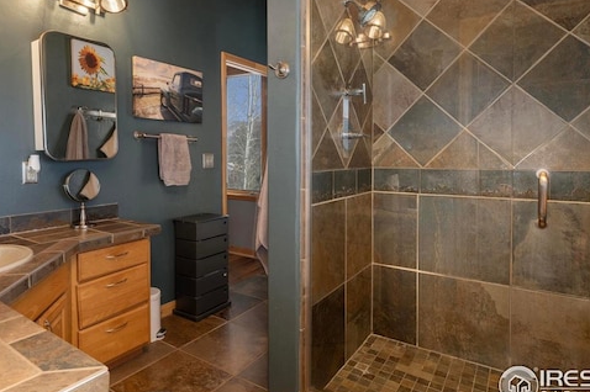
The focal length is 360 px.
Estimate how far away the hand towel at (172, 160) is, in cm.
259.4
